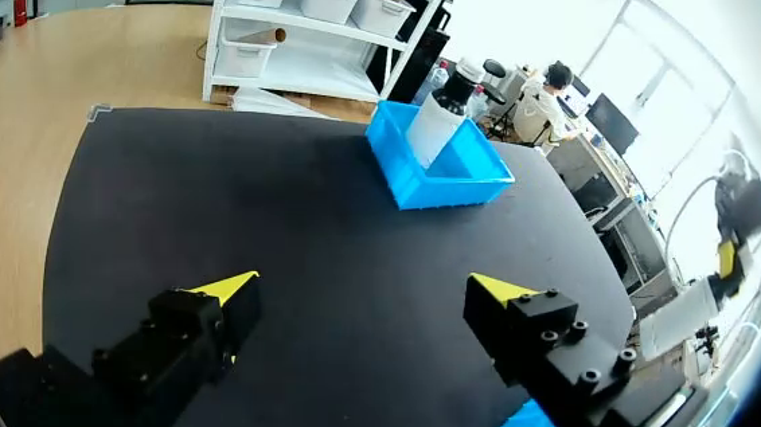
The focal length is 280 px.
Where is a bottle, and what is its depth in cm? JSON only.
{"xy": [440, 114], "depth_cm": 38.2}
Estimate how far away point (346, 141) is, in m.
0.455
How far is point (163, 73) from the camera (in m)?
1.433
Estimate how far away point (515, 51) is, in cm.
232.2
